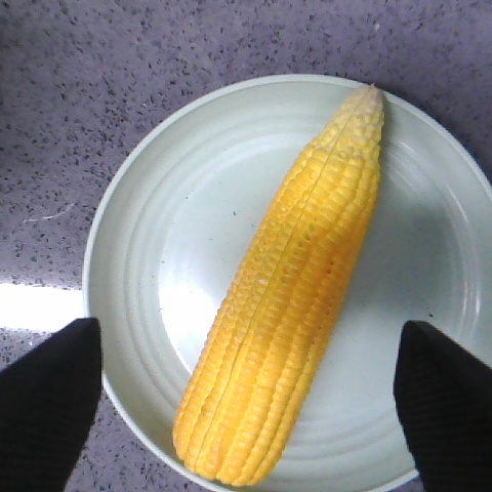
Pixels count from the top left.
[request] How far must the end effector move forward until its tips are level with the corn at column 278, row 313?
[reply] 84 mm.
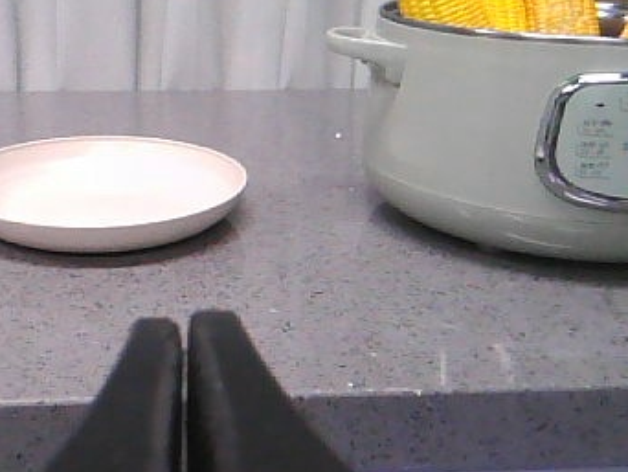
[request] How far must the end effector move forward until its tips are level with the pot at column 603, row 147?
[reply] 334 mm.
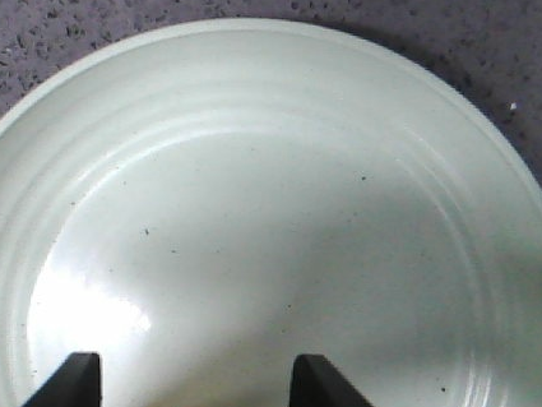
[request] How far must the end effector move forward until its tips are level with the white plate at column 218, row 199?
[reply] 93 mm.
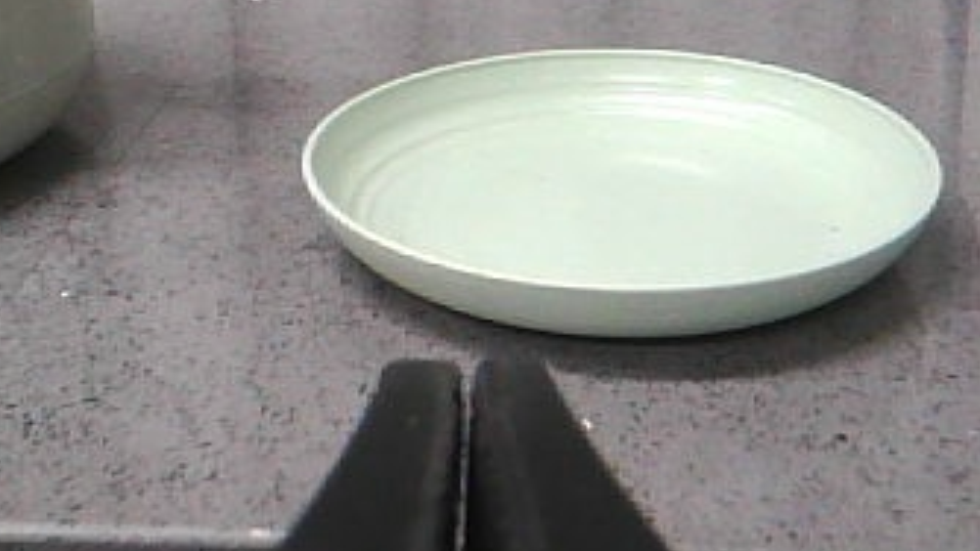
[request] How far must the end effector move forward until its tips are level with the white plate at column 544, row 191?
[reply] 331 mm.
